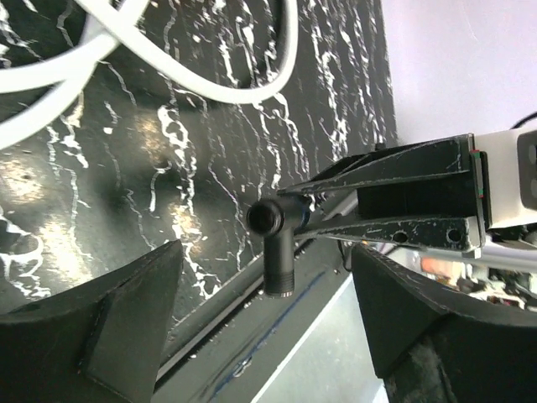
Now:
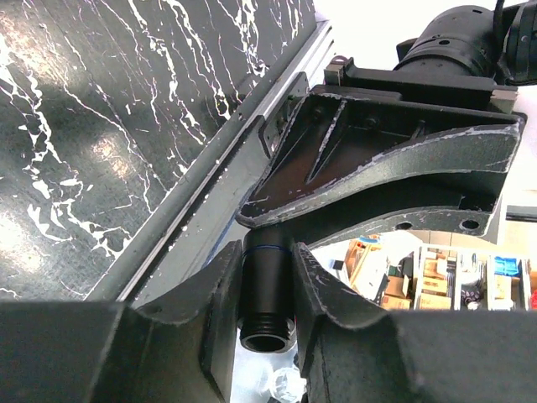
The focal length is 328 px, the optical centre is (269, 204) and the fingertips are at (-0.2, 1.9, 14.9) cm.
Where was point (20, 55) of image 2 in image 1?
[192, 144]
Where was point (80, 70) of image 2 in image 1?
[221, 157]
